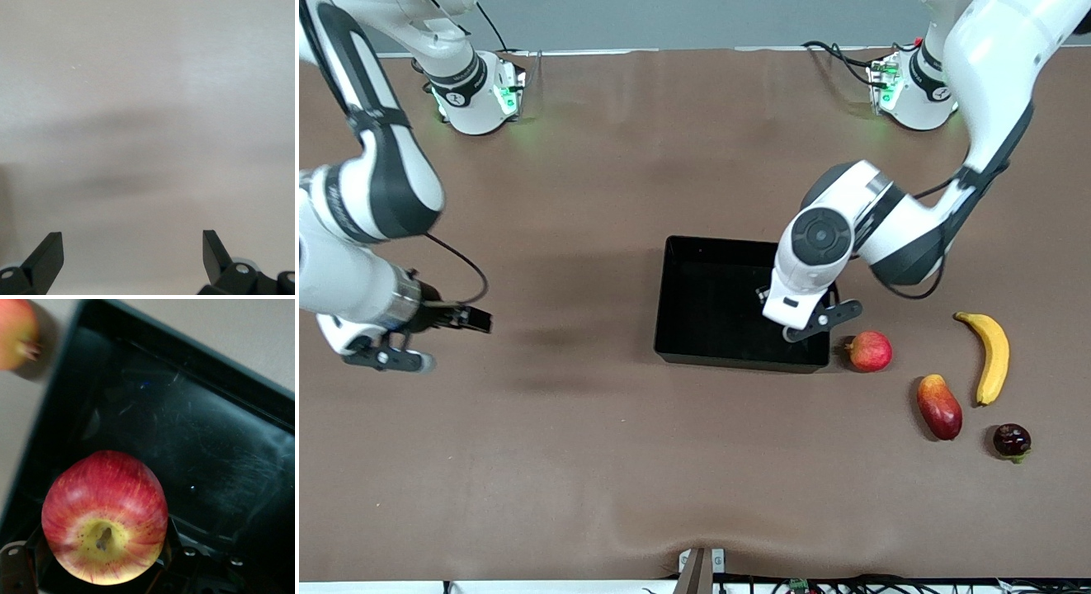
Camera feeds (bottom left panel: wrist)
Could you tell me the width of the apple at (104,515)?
Probably around 69 mm.
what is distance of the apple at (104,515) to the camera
I'd say 119 mm.
